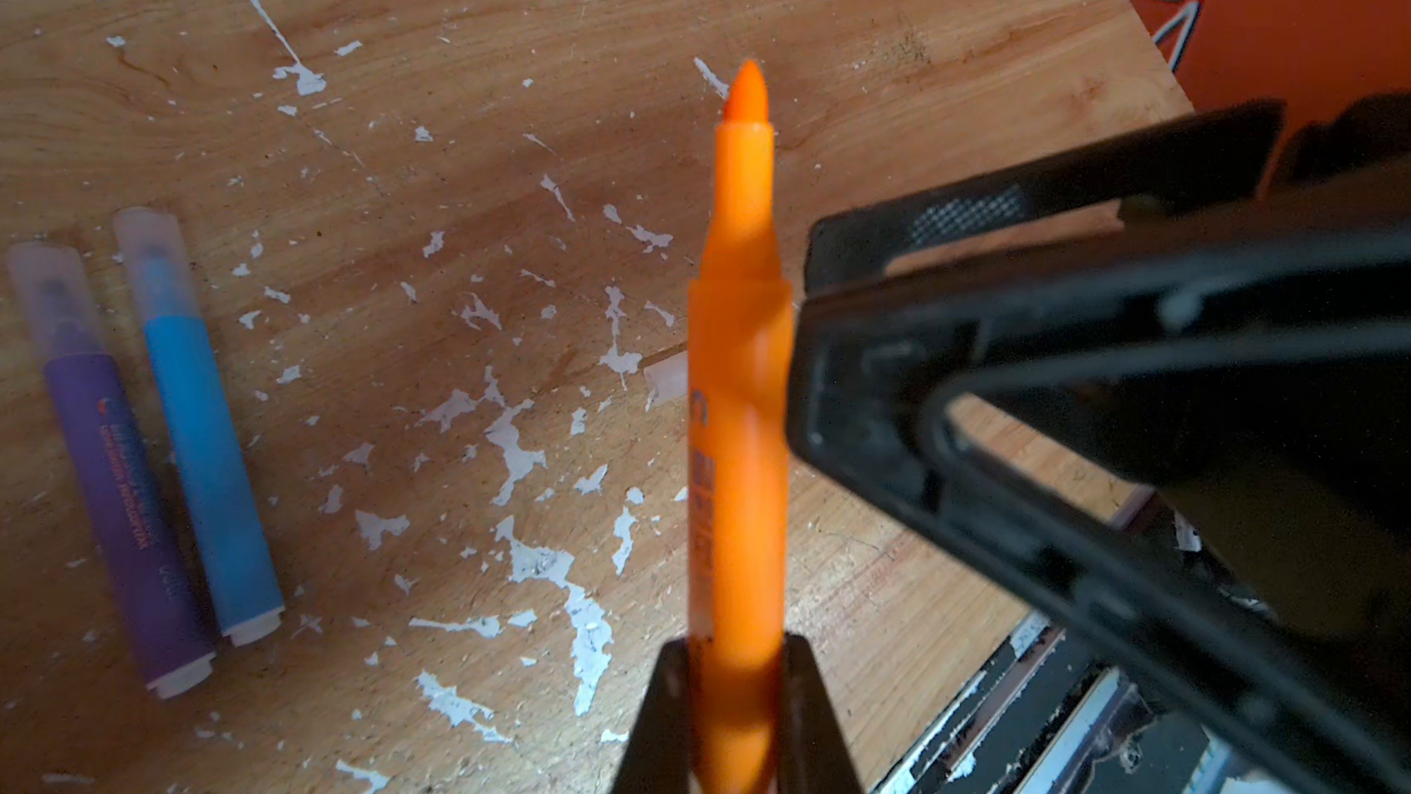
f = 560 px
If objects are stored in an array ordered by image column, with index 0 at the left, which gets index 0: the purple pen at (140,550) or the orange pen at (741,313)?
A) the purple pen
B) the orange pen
A
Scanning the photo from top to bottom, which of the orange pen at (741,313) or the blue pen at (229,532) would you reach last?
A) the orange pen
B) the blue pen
B
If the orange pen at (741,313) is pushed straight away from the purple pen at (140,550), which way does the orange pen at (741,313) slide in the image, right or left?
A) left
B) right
B
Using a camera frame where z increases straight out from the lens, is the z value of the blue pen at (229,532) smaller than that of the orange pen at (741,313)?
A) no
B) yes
A
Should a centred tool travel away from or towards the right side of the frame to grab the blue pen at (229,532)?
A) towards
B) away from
B
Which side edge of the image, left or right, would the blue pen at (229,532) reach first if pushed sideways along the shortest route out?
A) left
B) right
A
